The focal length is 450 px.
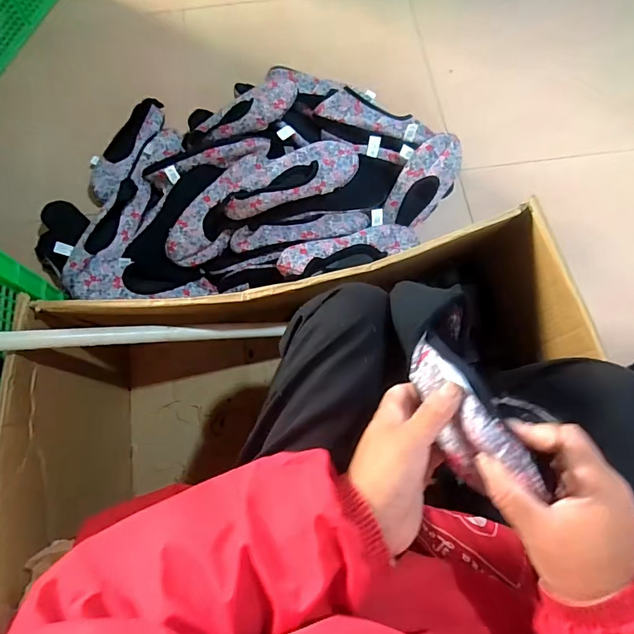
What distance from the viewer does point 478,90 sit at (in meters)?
1.045

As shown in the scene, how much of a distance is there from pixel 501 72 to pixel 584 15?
19.7 cm

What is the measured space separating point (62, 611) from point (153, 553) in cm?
5.7

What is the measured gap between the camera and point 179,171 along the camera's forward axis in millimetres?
844

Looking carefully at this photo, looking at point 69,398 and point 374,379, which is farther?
point 69,398

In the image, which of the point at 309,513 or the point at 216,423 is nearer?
the point at 309,513

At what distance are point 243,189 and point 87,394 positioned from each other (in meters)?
0.427

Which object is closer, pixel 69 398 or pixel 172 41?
pixel 69 398

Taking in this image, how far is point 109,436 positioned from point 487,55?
119.0cm

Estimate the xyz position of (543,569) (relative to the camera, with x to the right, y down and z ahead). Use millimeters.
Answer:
(141, 157, 289)

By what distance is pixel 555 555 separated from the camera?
285 mm

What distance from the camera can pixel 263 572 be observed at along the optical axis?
0.289 meters

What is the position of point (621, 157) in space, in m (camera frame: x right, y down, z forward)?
(0.643, -0.339, 0.930)

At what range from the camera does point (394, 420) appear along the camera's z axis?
1.147ft

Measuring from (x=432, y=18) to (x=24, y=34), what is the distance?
42.04 inches

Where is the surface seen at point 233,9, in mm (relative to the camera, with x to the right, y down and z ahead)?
(-231, -855, 1187)

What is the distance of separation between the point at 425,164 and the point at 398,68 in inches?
18.34

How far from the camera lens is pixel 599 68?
3.131 feet

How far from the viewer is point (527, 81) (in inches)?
39.84

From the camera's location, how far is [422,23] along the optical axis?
1146 mm

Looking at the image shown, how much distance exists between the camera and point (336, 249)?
0.773 meters

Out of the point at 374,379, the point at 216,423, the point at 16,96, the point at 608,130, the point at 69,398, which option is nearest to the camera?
the point at 374,379

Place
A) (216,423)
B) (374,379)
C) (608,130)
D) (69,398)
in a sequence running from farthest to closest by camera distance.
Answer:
(608,130)
(216,423)
(69,398)
(374,379)
